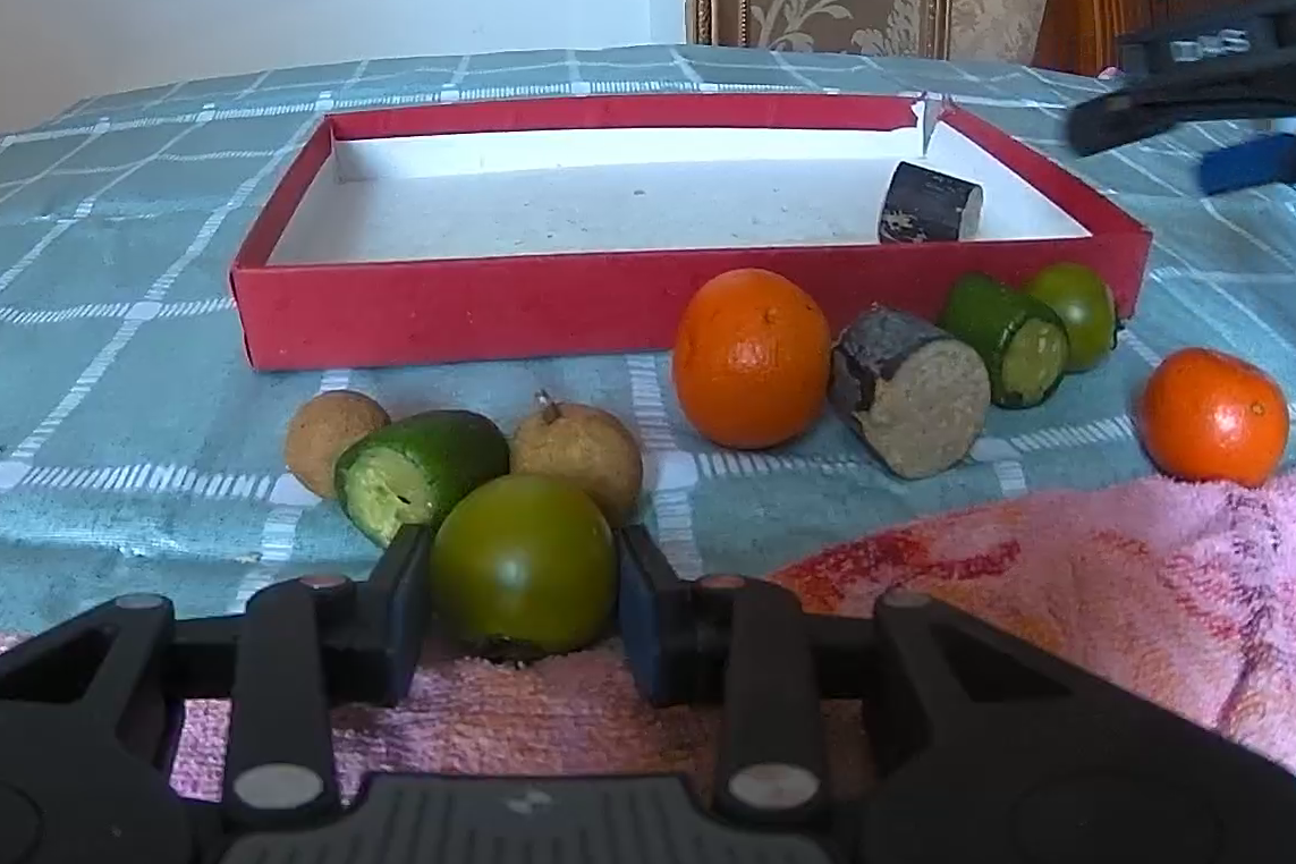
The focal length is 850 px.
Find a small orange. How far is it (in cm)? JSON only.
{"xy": [1214, 416], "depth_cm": 15.8}
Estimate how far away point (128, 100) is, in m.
0.67
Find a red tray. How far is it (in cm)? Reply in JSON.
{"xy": [438, 314], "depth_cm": 23.5}
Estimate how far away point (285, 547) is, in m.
0.18
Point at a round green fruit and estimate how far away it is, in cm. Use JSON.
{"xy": [525, 577], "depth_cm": 13.2}
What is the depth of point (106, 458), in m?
0.21
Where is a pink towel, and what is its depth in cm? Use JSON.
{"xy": [1118, 586], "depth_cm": 13.0}
